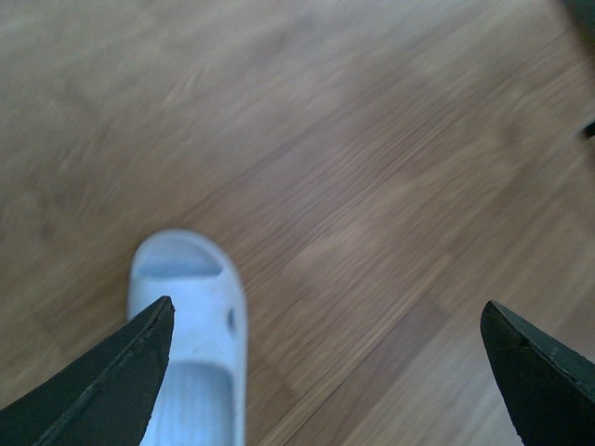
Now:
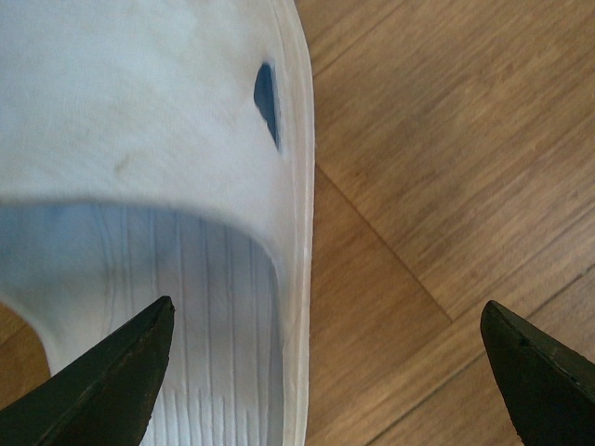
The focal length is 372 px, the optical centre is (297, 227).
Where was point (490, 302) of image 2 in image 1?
on the gripper
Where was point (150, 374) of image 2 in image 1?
on the gripper
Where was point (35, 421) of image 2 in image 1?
on the gripper
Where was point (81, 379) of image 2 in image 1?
on the gripper
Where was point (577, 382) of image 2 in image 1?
on the gripper
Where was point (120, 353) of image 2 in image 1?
on the gripper
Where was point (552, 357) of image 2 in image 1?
on the gripper
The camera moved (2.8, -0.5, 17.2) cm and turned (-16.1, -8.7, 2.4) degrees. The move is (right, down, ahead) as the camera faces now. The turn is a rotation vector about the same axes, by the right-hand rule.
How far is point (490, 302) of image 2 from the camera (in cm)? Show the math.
Same point in image 1: it moves with the camera, so can't triangulate
Estimated depth: about 9.8 cm
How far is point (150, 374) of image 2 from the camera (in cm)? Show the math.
Same point in image 1: it moves with the camera, so can't triangulate
Estimated depth: about 8.5 cm
